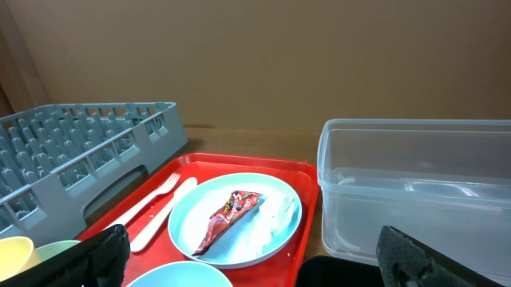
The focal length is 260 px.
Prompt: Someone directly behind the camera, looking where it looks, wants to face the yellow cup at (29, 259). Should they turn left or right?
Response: left

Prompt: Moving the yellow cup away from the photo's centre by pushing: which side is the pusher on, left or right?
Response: right

